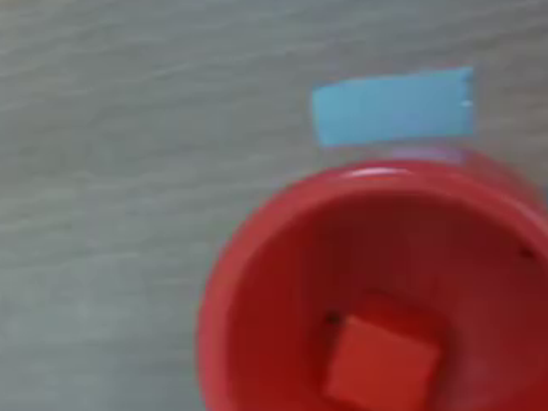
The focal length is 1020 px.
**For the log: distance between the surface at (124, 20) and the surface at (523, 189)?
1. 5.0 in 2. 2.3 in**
1

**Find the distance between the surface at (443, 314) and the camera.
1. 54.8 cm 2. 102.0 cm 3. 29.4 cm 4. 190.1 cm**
3

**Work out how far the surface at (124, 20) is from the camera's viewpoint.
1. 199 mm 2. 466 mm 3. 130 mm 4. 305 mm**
4

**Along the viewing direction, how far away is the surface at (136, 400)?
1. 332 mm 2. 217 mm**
1

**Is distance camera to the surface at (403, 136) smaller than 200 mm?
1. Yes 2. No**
2

